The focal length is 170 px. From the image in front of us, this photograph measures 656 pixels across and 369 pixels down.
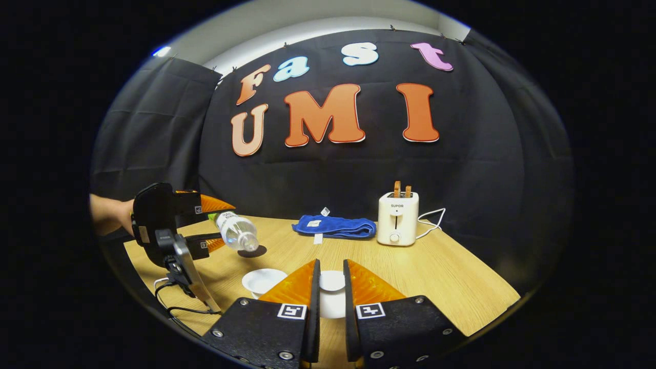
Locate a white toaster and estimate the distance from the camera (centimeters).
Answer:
(397, 218), 41.8 centimeters

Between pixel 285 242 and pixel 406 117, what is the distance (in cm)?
68.5

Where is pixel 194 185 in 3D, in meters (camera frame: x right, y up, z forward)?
(-0.917, 0.026, 0.829)

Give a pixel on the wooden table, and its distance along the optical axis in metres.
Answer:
(440,271), 0.255 metres

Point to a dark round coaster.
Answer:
(255, 253)

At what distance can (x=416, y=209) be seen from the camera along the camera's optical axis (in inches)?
15.89

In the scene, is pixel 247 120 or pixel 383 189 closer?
pixel 383 189

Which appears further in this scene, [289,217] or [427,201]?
[289,217]

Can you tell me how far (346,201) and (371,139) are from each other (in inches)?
12.07

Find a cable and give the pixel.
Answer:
[172, 308]

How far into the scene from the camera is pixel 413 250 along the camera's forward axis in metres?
0.38

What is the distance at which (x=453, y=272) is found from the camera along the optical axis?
0.762 feet

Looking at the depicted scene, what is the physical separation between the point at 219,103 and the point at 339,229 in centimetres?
128.6

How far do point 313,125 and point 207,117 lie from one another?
958 mm

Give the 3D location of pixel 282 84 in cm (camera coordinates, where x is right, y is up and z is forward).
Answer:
(-26.1, 64.7, 69.7)

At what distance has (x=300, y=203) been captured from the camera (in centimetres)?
75.8

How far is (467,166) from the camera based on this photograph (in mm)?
467

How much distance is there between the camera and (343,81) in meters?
0.59

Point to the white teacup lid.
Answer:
(332, 281)

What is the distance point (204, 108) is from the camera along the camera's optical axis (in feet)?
2.79

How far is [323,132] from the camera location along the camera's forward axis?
0.65 m

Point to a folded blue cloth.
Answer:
(335, 226)

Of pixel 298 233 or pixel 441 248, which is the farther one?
pixel 298 233
